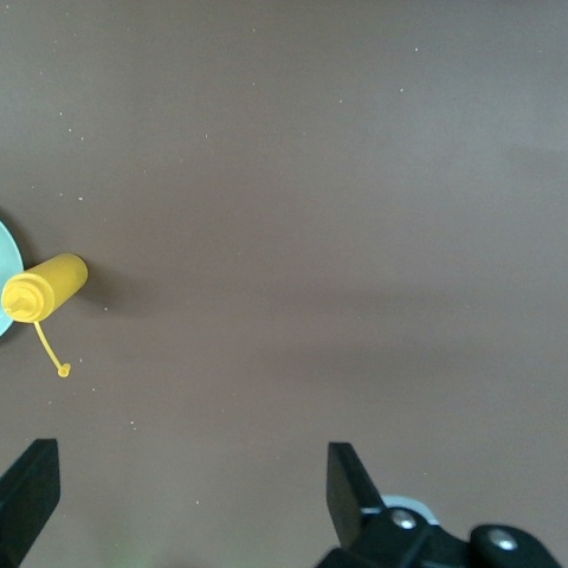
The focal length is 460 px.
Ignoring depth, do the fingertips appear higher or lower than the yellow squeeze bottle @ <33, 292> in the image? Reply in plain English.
In the image, the fingertips appear lower than the yellow squeeze bottle @ <33, 292>.
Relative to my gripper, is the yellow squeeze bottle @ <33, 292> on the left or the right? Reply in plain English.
I'm going with left.
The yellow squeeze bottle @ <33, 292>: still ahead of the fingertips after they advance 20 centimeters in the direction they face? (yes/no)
Yes
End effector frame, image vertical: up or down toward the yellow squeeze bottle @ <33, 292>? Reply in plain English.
I'd say up.
